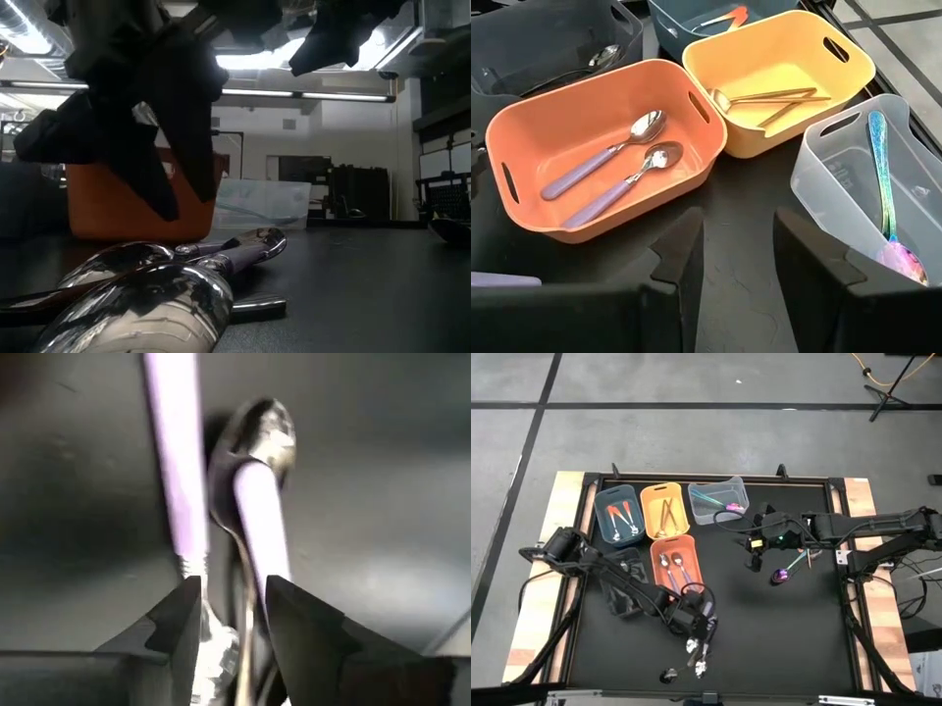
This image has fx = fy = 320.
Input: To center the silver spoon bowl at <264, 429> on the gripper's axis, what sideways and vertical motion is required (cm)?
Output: right by 1.2cm / up by 5.2cm
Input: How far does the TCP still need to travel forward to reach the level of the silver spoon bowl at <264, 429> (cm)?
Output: roughly 2.4cm
